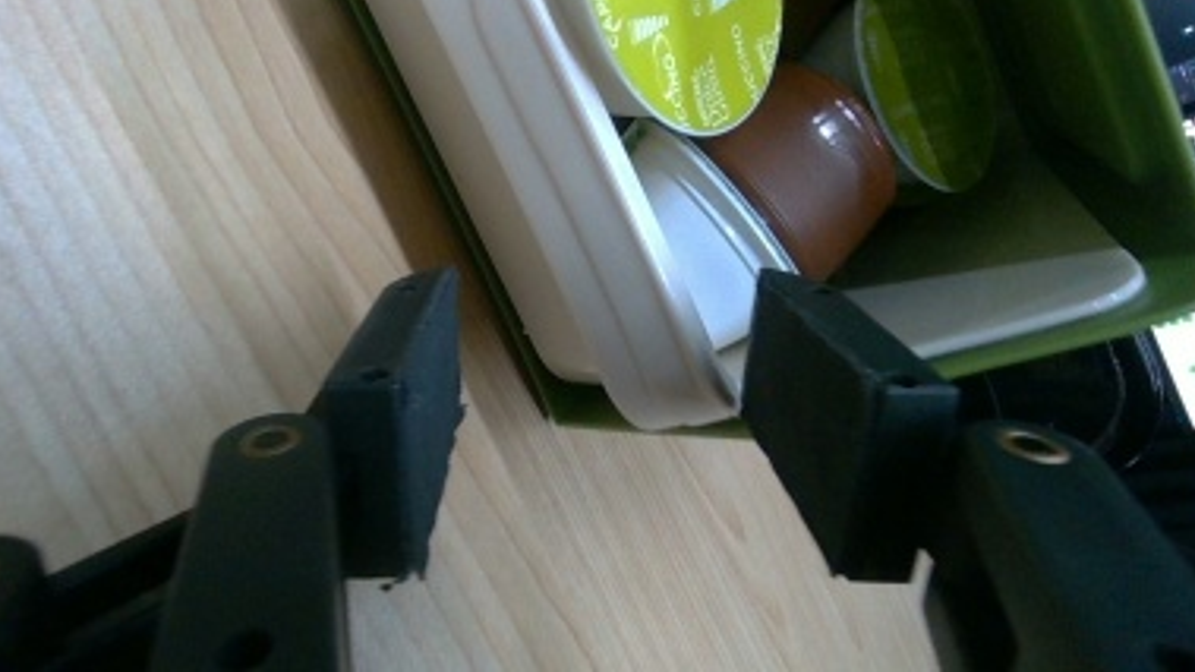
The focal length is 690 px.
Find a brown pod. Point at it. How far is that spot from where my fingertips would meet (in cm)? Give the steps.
Where the fingertips would meet: pixel (589, 332), depth ≈ 11.2 cm
Brown pod: pixel (802, 159), depth ≈ 12.7 cm
Ahead = object depth − fingertip depth = 12.7 − 11.2 = 1.5 cm
Right of the fingertips ≈ 4.1 cm
Down from the fingertips ≈ -3.1 cm
Distance = √(ahead² + right² + down²) = √(1.5² + 4.1² + (-3.1)²) = 5.4 cm
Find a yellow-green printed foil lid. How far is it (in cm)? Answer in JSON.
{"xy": [928, 77], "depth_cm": 15.0}
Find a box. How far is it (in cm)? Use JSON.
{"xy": [1016, 272], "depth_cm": 11.7}
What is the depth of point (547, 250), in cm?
11.6
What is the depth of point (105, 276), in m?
0.101
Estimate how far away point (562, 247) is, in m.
0.115
